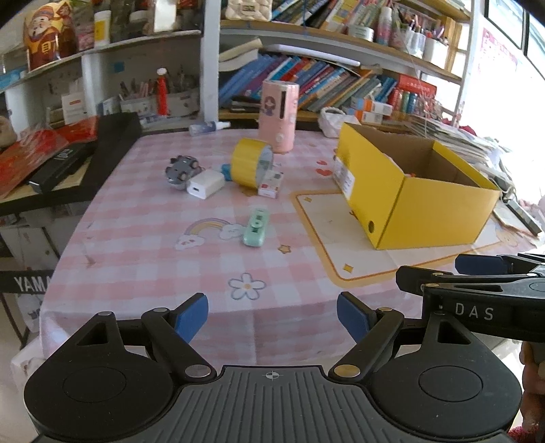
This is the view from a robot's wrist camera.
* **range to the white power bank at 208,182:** 0.39 m
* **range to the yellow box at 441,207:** 0.30 m
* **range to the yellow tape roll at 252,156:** 0.37 m
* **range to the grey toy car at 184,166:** 0.39 m
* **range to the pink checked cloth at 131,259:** 0.28 m
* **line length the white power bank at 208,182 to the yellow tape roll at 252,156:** 0.08 m
